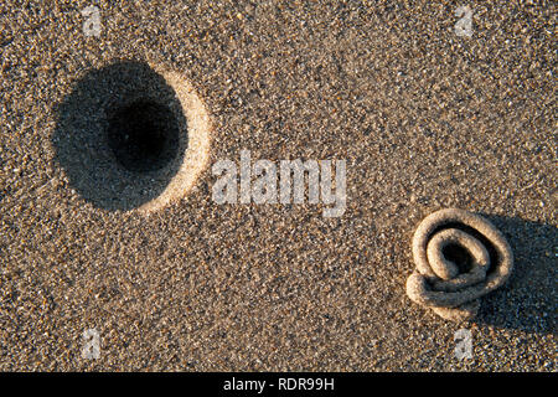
- From where this photo was taken, how far away is the sand cast coil?
- 7.0 inches
- Need depth of the dark burrow hole at (143, 135) from the camera.
- 7.5 inches
- Now find how far the sand cast coil at (458, 263) is from the circular hole in sand at (132, 137).
- 4.2 inches
- How far does the camera sit from the circular hole in sand at (132, 137)?
- 7.4 inches
- Give me the range from the camera to pixel (521, 129).
- 7.0 inches
- Under 4 inches from the camera, pixel (306, 60)?
- nope
